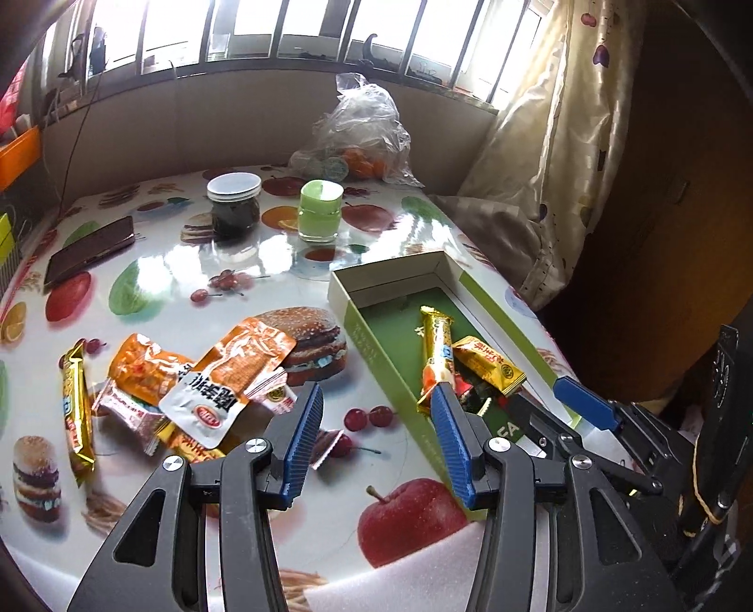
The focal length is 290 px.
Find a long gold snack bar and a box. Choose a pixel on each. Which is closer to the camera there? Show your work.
Long gold snack bar: at (474, 353), depth ≈ 25.2 cm
Box: at (377, 298), depth ≈ 30.1 cm
Depths: 25.2 < 30.1
Closer to the camera: long gold snack bar
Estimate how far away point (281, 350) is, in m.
0.235
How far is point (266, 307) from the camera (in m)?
0.265
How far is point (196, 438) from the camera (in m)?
0.154
